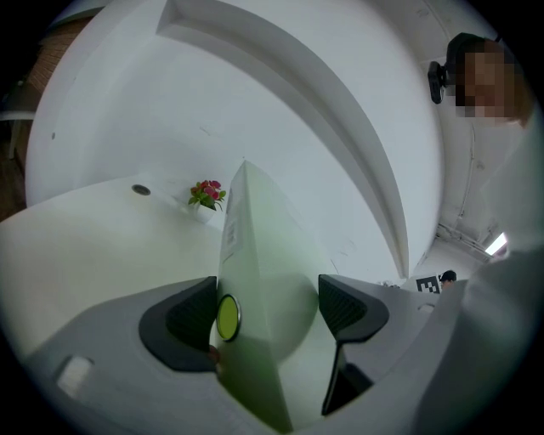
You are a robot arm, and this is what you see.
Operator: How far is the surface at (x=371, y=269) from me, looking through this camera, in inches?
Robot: The surface at (x=371, y=269) sits about 47.0 in away.
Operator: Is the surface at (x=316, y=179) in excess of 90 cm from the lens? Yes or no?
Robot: no
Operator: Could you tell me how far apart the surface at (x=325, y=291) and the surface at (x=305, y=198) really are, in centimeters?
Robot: Roughly 57.3 cm.
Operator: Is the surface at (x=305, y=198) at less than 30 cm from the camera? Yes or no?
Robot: no
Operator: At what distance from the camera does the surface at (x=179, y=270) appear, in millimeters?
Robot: Roughly 459 mm from the viewpoint.
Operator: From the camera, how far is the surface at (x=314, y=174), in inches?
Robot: 23.2 in from the camera.
